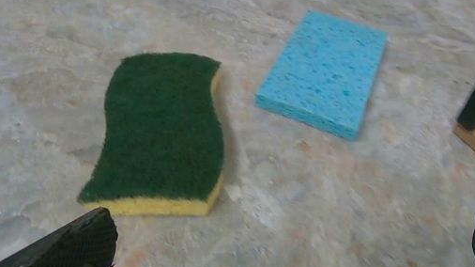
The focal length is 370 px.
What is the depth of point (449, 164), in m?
0.24
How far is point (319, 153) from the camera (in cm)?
24.0
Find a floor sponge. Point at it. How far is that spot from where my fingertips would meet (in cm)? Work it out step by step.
Where the fingertips would meet: at (294, 227), depth ≈ 9.5 cm
Floor sponge: at (159, 166), depth ≈ 19.6 cm
Ahead = object depth - fingertip depth = 19.6 - 9.5 = 10.1 cm
Right of the fingertips ≈ -7.1 cm
Down from the fingertips ≈ 0.5 cm
Straight-line distance = sqrt(ahead^2 + right^2 + down^2) = sqrt(10.1^2 + (-7.1)^2 + 0.5^2) = 12.4 cm
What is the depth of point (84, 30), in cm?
30.7
